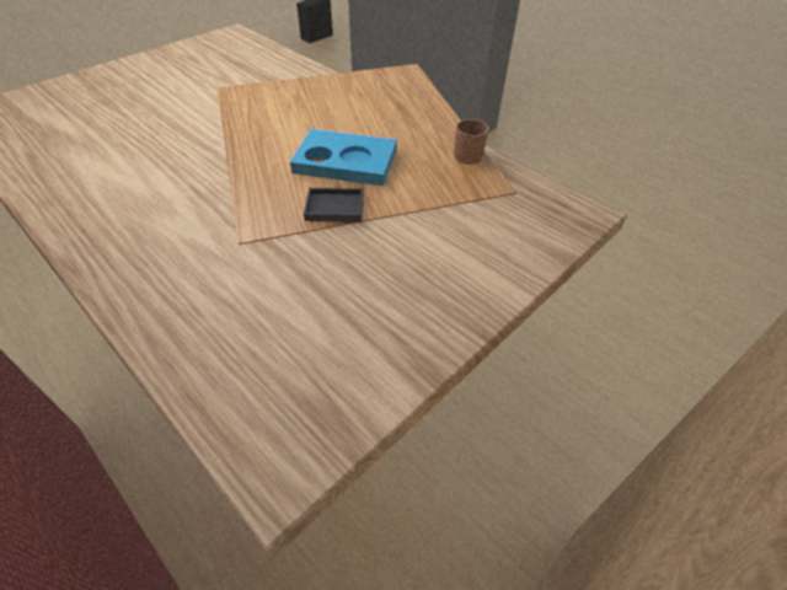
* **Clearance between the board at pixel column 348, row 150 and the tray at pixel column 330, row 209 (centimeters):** 2.4 cm
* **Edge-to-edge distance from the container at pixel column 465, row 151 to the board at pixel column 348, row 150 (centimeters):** 7.8 cm
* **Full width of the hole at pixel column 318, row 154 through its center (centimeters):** 3.7 cm
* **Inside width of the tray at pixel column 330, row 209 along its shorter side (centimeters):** 4.6 cm
